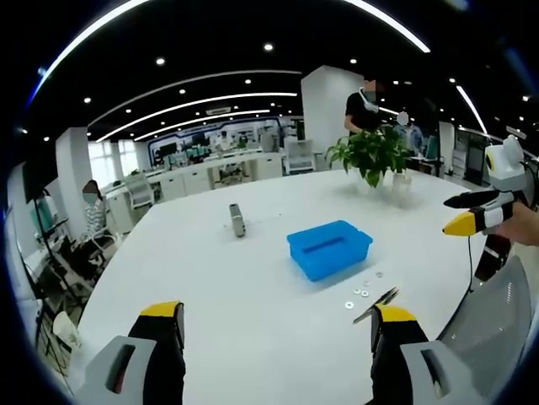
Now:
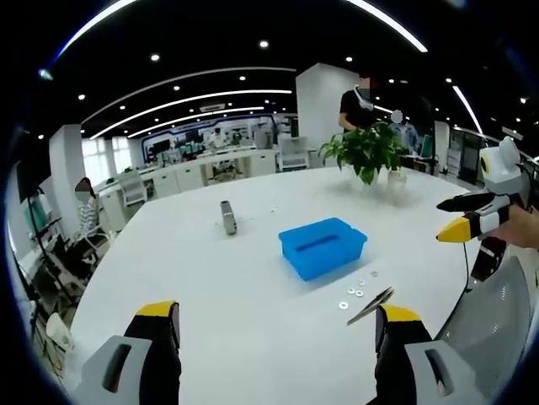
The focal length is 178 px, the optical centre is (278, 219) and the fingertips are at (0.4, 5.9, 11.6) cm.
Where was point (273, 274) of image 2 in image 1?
[280, 276]
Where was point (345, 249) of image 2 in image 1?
[351, 250]
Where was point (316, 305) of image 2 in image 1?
[322, 305]
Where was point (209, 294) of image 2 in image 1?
[216, 294]
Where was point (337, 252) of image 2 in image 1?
[343, 254]
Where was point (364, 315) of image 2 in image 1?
[368, 314]
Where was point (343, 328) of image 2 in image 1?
[348, 328]
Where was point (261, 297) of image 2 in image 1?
[269, 297]
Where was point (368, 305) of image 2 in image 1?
[373, 304]
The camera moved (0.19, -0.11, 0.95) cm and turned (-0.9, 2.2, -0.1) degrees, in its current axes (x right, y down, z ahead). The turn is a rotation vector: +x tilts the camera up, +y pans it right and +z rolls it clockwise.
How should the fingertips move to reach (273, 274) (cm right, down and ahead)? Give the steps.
Match in image 1: (280, 276)
Lens distortion: small
Corrected for the turn = (280, 276) rotated by (0.9, -2.2, 0.1) degrees = (273, 273)
Parallax in y = 273 - 274 = -1 px, too small to triangulate
Depth by eye ≈ 35.5 cm
Right of the camera ≈ -1.2 cm
Down from the camera ≈ 11.4 cm
From the fingertips = (right, down, depth) - fingertips = (-1.2, 11.4, 35.5) - (0.4, 5.9, 11.6) = (-1.6, 5.5, 23.9) cm
Would the fingertips close on that exact spot? no
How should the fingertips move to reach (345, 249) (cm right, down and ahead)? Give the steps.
Match in image 1: (351, 250)
Lens distortion: small
Corrected for the turn = (351, 250) rotated by (0.9, -2.2, 0.1) degrees = (343, 247)
Parallax in x = 343 - 345 = -2 px, too small to triangulate
Depth by eye ≈ 33.8 cm
Right of the camera ≈ 13.4 cm
Down from the camera ≈ 6.0 cm
From the fingertips = (right, down, depth) - fingertips = (13.4, 6.0, 33.8) - (0.4, 5.9, 11.6) = (13.0, 0.1, 22.2) cm
Would the fingertips close on that exact spot? no
